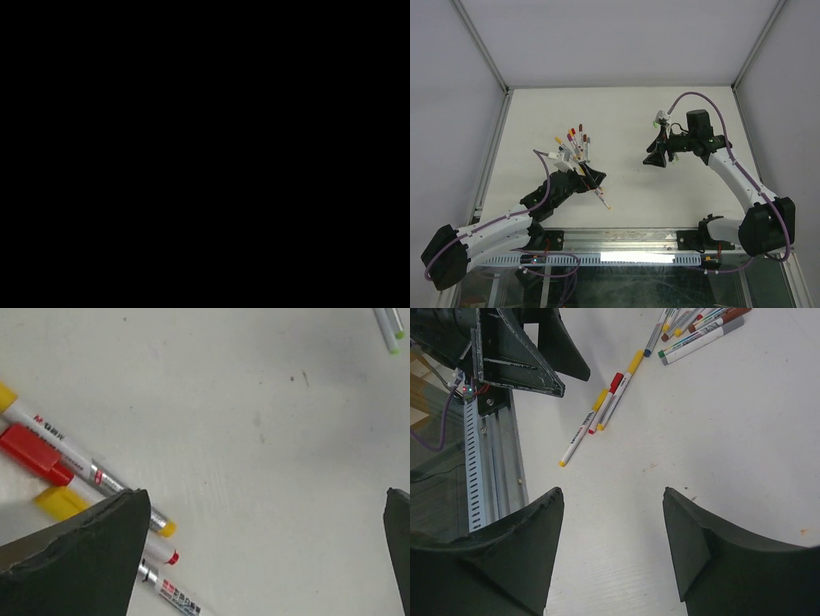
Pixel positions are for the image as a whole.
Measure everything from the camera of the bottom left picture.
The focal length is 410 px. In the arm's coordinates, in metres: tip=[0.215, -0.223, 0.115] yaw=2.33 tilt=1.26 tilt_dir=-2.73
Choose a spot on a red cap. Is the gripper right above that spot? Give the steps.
Red cap: at (33, 453)
Where the gripper would land: (133, 512)
Error right in the image ≈ -0.054 m
Error up in the image ≈ 0.021 m
Image right, in the arm's axes = (cos(yaw), sin(yaw)) = (cos(2.33), sin(2.33)) = (-0.688, 0.725)
Image up, in the arm's axes = (-sin(yaw), cos(yaw)) = (-0.725, -0.688)
Move = error right × image right + error up × image up = -0.054 × (-0.688, 0.725) + 0.021 × (-0.725, -0.688) = (0.022, -0.054) m
Goal = tip + move = (0.215, -0.223) + (0.022, -0.054) = (0.237, -0.277) m
Length of the move = √(0.022² + (-0.054)²) = 0.058 m
Lined up (within 0.02 m)? 0.058 ≥ 0.02, so no
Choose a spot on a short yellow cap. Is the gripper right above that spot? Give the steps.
Short yellow cap: at (61, 501)
Where the gripper would land: (133, 512)
Error right in the image ≈ -0.040 m
Error up in the image ≈ 0.002 m
Image right, in the arm's axes = (cos(yaw), sin(yaw)) = (cos(2.33), sin(2.33)) = (-0.688, 0.725)
Image up, in the arm's axes = (-sin(yaw), cos(yaw)) = (-0.725, -0.688)
Move = error right × image right + error up × image up = -0.040 × (-0.688, 0.725) + 0.002 × (-0.725, -0.688) = (0.026, -0.030) m
Goal = tip + move = (0.215, -0.223) + (0.026, -0.030) = (0.241, -0.253) m
Length of the move = √(0.026² + (-0.030)²) = 0.040 m
Lined up (within 0.02 m)? 0.040 ≥ 0.02, so no
